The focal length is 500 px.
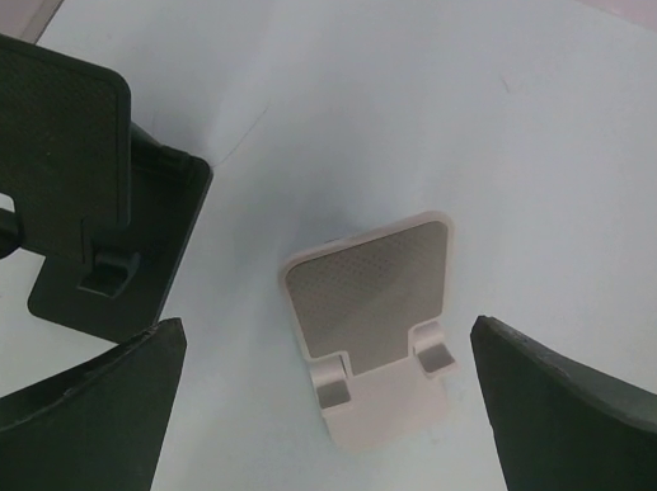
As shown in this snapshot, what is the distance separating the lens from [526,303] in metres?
0.291

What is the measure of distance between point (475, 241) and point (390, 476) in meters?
0.144

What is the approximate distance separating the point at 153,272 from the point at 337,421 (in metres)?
0.135

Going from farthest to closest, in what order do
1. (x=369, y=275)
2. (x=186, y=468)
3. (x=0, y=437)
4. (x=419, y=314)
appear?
(x=186, y=468), (x=419, y=314), (x=369, y=275), (x=0, y=437)

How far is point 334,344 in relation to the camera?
0.692ft

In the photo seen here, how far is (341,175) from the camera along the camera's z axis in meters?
0.307

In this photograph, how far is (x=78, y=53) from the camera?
32.1 cm

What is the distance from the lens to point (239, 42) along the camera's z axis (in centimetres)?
32.7

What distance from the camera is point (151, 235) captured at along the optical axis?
289 millimetres

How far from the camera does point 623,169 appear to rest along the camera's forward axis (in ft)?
1.017

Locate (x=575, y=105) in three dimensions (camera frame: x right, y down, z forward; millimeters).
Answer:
(159, -90, 319)

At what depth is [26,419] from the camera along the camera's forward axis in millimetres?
77

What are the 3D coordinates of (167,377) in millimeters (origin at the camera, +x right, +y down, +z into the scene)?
(-44, 36, 135)

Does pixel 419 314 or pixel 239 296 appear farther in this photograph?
pixel 239 296

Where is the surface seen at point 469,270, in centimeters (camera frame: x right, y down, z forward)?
(8.4, 1.5, 29.5)

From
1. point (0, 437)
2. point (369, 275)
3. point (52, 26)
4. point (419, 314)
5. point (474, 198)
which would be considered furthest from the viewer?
point (52, 26)

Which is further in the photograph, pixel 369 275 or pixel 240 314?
pixel 240 314

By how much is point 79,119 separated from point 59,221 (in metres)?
0.051

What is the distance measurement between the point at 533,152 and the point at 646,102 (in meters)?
0.085

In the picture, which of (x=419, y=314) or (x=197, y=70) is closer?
(x=419, y=314)

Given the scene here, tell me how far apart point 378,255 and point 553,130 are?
0.201 m

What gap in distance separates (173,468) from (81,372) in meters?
0.199

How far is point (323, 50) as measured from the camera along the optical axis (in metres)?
0.326
